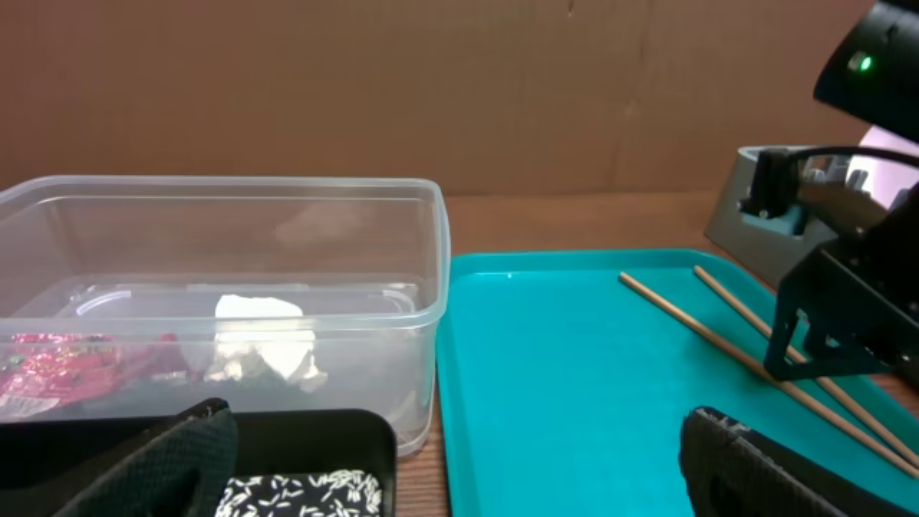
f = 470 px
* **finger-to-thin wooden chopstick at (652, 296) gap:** 36.3 centimeters
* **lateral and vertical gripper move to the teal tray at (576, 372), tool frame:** 8.5 centimeters to the right / 15.2 centimeters down
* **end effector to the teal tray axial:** 20.0 centimeters
